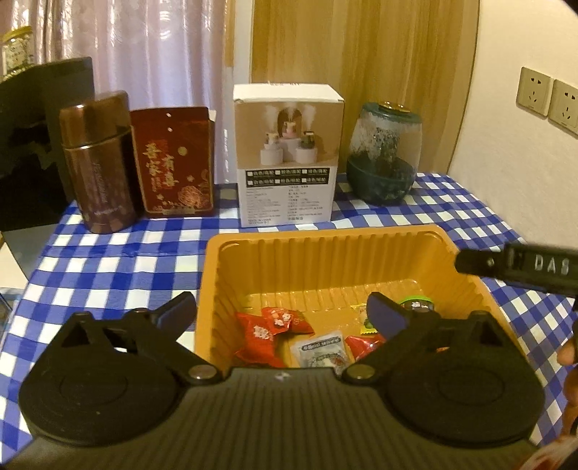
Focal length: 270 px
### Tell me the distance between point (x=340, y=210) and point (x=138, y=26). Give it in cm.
122.0 cm

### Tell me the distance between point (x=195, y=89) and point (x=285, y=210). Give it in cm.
100.5 cm

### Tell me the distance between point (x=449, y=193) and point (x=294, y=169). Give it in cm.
40.0 cm

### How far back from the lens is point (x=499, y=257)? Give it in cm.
12.9 cm

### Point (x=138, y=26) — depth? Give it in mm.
831 mm

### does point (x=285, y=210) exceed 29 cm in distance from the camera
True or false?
true

